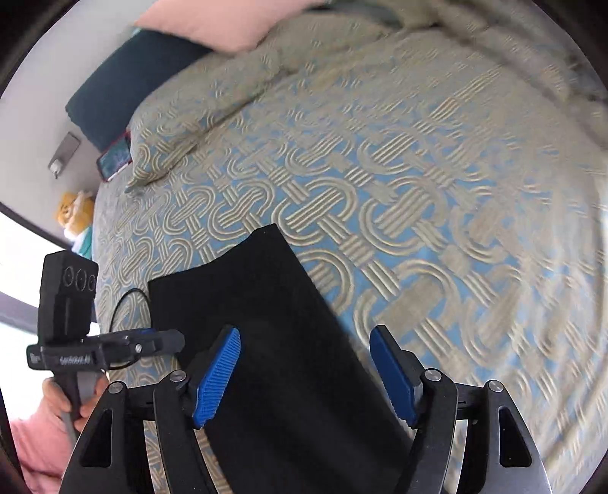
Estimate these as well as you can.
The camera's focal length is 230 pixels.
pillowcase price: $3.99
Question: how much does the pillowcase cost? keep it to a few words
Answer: $3.99

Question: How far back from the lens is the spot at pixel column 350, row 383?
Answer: Somewhere near 0.143 meters.

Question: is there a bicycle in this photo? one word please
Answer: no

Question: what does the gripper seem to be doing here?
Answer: it seems to be handling or folding a piece of black cloth on a bed.

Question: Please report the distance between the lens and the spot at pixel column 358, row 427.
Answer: 0.128 meters from the camera.

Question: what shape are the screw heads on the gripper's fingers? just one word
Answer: round

